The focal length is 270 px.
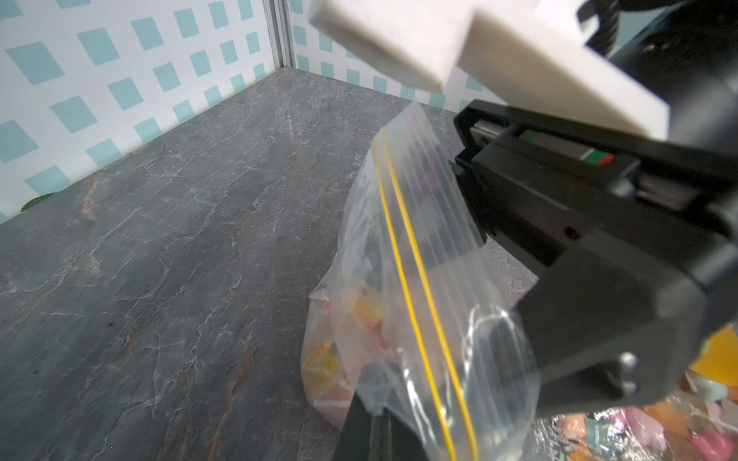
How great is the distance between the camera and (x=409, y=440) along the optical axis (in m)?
0.063

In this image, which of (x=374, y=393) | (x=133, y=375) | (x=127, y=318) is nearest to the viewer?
(x=374, y=393)

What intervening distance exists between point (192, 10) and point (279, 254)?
38.9 centimetres

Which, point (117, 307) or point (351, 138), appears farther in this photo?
point (351, 138)

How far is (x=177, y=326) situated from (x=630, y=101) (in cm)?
27.6

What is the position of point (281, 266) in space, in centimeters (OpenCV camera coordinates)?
(-8.0, 3.1, 25.3)

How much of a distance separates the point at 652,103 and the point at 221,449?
0.801ft

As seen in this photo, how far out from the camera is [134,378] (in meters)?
0.191

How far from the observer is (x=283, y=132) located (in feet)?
1.292

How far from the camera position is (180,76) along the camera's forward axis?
411mm

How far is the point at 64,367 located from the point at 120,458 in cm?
7.8

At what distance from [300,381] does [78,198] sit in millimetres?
298

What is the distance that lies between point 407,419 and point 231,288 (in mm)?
211

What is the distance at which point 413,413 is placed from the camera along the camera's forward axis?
6.8 cm

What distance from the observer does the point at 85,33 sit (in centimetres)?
30.7

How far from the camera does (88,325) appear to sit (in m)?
0.211

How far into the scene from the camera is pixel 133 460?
0.165m

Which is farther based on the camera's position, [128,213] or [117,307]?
[128,213]

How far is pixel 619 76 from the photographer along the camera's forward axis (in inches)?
2.37

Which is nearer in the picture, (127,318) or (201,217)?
(127,318)

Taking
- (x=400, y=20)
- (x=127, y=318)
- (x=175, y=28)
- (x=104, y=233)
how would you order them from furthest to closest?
1. (x=175, y=28)
2. (x=104, y=233)
3. (x=127, y=318)
4. (x=400, y=20)

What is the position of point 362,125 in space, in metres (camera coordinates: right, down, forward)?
(-0.009, -0.155, 0.423)

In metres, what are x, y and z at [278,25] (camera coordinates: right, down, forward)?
(-0.173, -0.371, 0.523)
